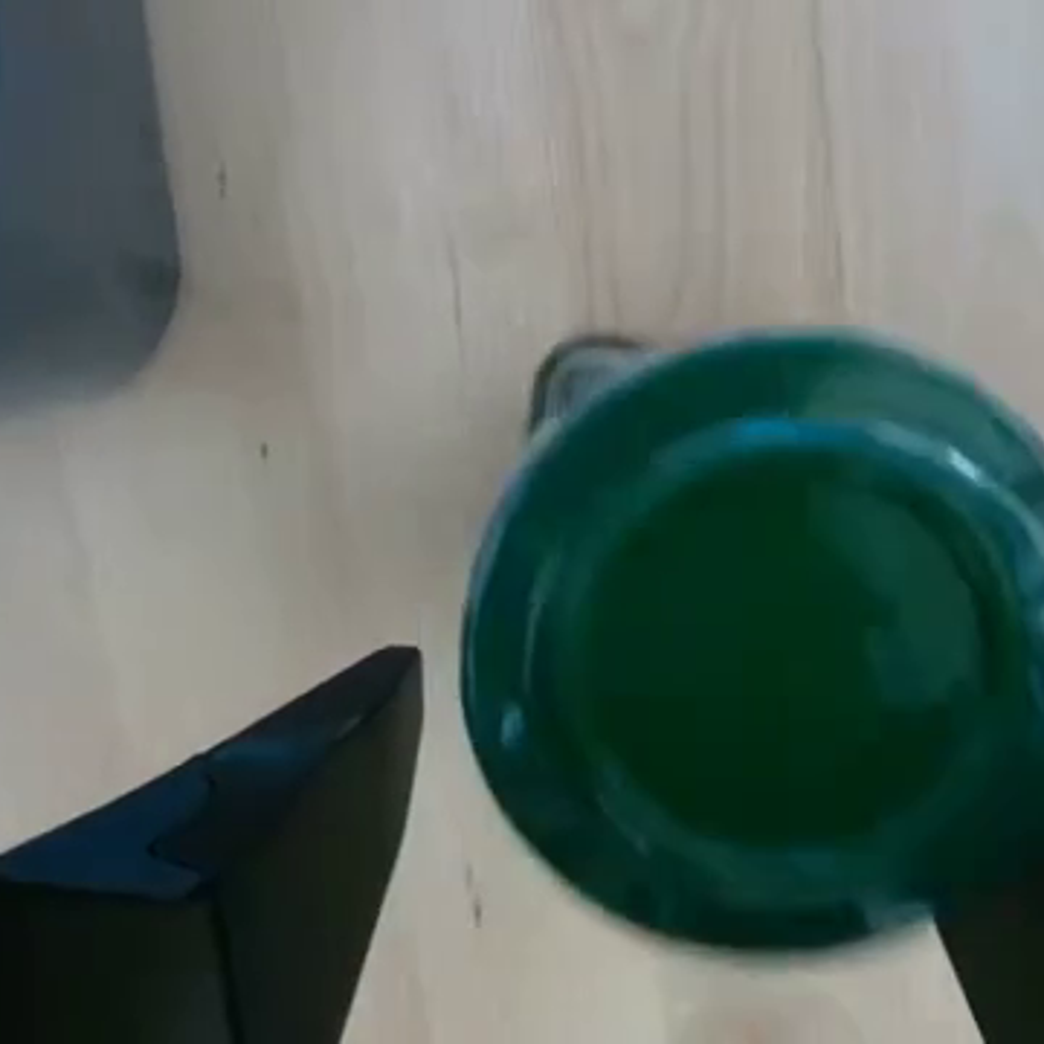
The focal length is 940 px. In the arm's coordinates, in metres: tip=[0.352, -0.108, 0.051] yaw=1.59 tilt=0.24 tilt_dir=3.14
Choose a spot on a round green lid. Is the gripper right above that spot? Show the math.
Round green lid: at (781, 639)
Going straight down, the gripper lands at: (651, 697)
Error right in the image ≈ 0.004 m
Error up in the image ≈ 0.017 m
Image right, in the arm's axes = (cos(yaw), sin(yaw)) = (cos(1.59), sin(1.59)) = (-0.019, 1.000)
Image up, in the arm's axes = (-sin(yaw), cos(yaw)) = (-1.000, -0.019)
Move = error right * image right + error up * image up = 0.004 * (-0.019, 1.000) + 0.017 * (-1.000, -0.019) = (-0.017, 0.004) m
Goal = tip + move = (0.352, -0.108) + (-0.017, 0.004) = (0.335, -0.104) m
Distance to move = sqrt((-0.017)^2 + 0.004^2) = 0.017 m
Lined up (within 0.02 m)? 0.017 < 0.02, so yes
